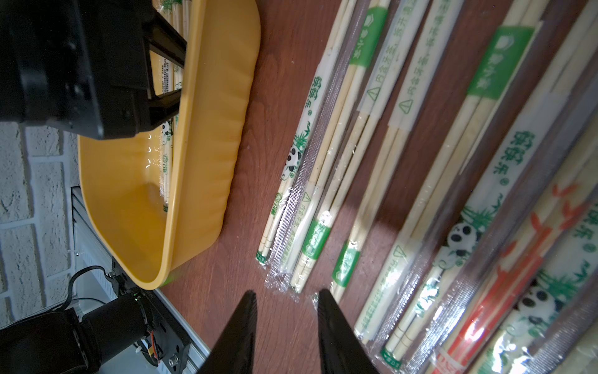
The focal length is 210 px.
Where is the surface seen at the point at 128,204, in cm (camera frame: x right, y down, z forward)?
(-19.0, 2.0, 24.3)

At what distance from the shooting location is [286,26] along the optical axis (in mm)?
140

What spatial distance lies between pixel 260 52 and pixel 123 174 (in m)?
0.21

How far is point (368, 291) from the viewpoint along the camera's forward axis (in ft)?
0.45

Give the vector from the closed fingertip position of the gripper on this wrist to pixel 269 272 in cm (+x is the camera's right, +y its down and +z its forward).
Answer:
(-2.0, 1.9, 8.5)

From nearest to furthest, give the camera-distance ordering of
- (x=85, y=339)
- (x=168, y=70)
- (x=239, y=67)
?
(x=239, y=67) < (x=168, y=70) < (x=85, y=339)

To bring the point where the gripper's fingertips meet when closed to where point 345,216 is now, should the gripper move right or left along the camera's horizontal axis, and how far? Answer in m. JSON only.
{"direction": "right", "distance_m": 0.035}

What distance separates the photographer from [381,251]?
131mm

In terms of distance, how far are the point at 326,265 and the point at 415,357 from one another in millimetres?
70

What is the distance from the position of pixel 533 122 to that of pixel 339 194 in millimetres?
92

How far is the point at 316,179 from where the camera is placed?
144 mm

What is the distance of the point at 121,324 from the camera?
0.899ft

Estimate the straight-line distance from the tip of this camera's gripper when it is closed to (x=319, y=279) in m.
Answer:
0.07

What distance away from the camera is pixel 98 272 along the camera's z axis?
1.317 feet

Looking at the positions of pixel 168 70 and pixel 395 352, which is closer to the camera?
pixel 395 352

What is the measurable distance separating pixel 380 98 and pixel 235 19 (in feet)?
0.32

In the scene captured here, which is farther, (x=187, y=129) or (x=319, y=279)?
(x=319, y=279)

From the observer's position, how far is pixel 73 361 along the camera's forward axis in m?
0.23

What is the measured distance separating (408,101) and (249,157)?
11.8cm

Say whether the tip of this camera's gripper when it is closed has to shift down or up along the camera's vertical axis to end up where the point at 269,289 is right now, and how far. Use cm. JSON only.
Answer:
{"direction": "down", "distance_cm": 3.5}

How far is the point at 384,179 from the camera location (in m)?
0.12

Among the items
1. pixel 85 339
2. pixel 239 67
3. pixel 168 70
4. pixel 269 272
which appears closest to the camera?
pixel 239 67

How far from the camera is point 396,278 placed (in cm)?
12.5

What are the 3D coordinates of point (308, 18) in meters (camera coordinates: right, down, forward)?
(0.010, -0.098, 0.132)

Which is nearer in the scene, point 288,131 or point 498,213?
point 498,213

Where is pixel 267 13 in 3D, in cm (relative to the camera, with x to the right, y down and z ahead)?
(-1.7, -11.2, 14.6)

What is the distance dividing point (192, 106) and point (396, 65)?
0.11m
